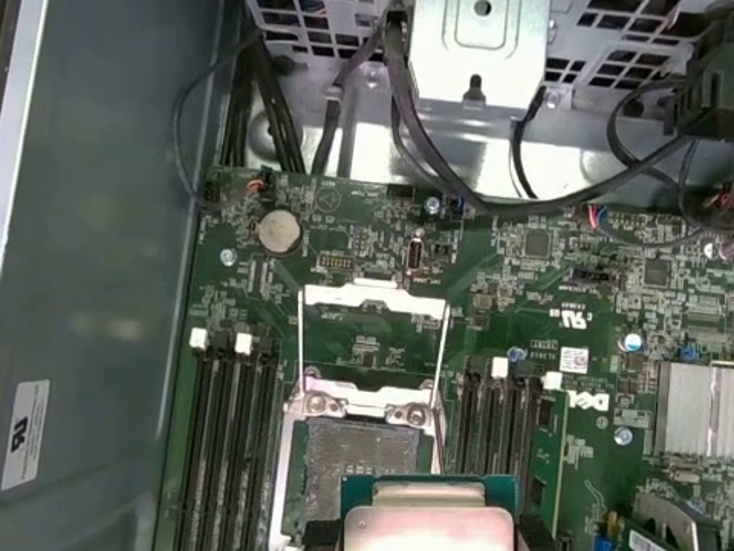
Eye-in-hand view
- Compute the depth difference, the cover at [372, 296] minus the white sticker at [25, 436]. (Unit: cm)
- Around 11.2 cm deeper.
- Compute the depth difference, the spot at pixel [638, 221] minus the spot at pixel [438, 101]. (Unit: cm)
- Around 7.0 cm deeper.
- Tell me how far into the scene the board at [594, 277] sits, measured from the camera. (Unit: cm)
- The depth is 28.0 cm.
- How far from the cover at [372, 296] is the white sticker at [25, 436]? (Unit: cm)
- Just about 15.5 cm.
